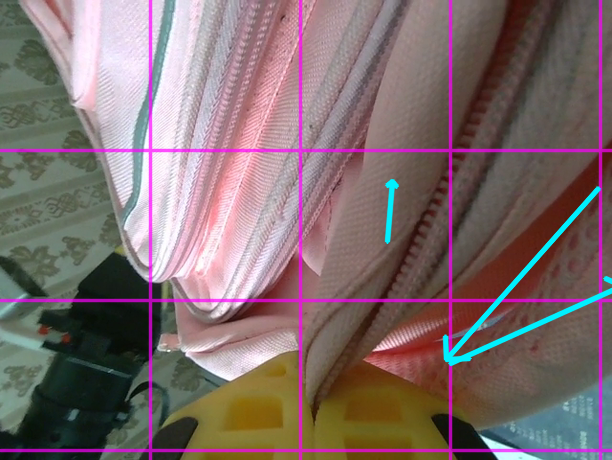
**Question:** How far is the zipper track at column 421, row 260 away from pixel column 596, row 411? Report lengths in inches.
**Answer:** 7 inches

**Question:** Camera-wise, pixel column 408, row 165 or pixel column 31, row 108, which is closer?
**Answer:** Pixel column 408, row 165

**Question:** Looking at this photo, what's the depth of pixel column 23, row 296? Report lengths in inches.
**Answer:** 10 inches

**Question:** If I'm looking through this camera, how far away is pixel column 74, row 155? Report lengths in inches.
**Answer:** 23 inches

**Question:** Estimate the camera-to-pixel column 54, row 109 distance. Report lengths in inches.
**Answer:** 23 inches

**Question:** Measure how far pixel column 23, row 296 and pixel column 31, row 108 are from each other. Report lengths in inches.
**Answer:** 17 inches

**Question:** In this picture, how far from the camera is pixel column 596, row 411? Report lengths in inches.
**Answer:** 7 inches

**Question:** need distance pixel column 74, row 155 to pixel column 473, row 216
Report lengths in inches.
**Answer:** 26 inches

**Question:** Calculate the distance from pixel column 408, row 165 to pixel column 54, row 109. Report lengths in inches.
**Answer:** 27 inches

